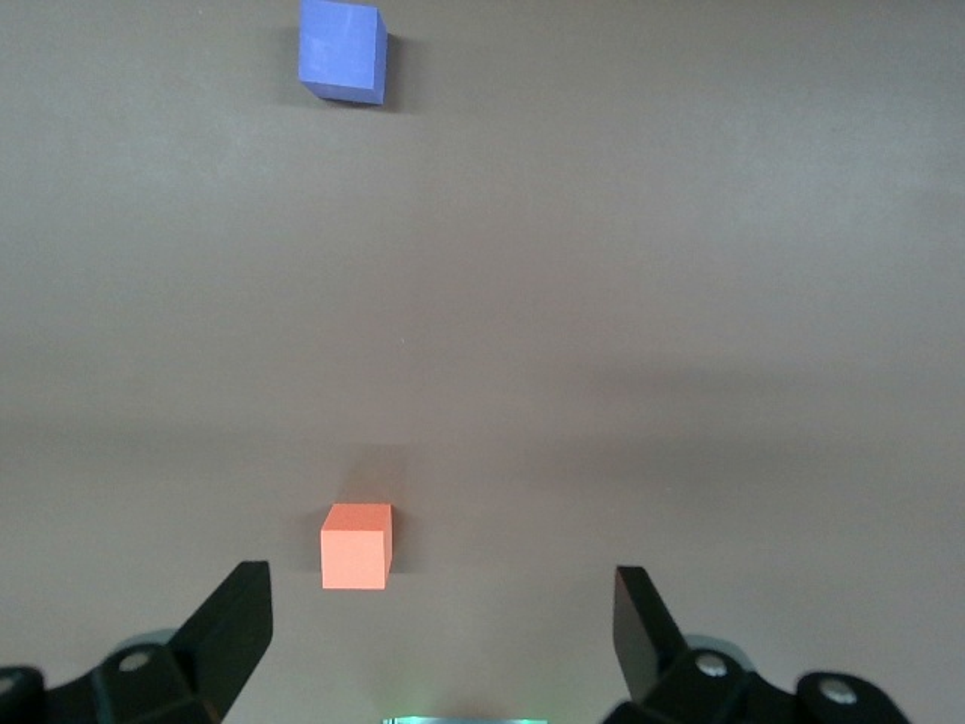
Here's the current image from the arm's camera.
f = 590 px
> What does the orange block located at (356,531) measure across?
A: 31.3 cm
B: 6.6 cm
C: 18.6 cm
D: 11.1 cm
B: 6.6 cm
> farther from camera: the orange block located at (356,531) or the blue block located at (343,38)?
A: the blue block
B: the orange block
B: the orange block
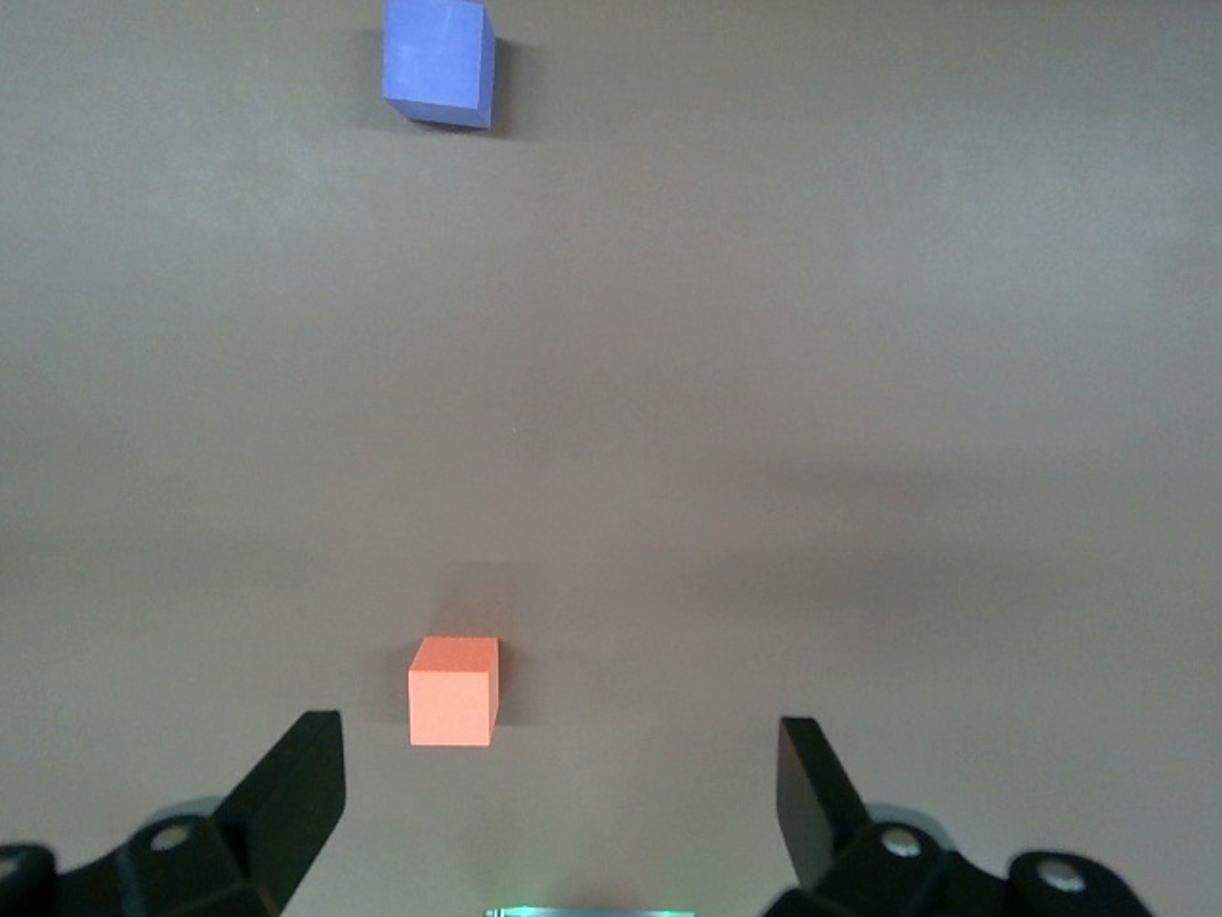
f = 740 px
> farther from camera: the blue block located at (440,58) or the orange block located at (455,669)?
A: the blue block
B: the orange block
B: the orange block
